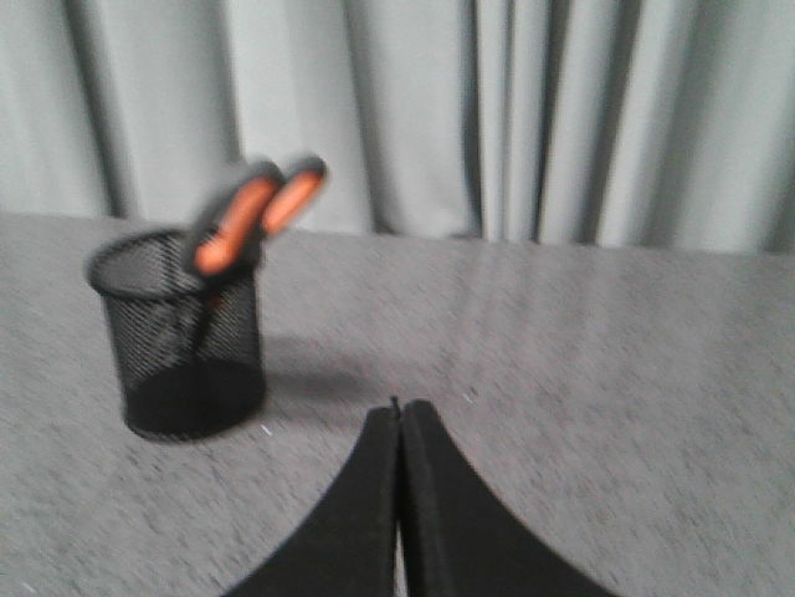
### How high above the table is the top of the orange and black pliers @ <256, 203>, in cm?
about 15.7 centimetres

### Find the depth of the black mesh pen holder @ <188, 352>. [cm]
about 30.9 centimetres

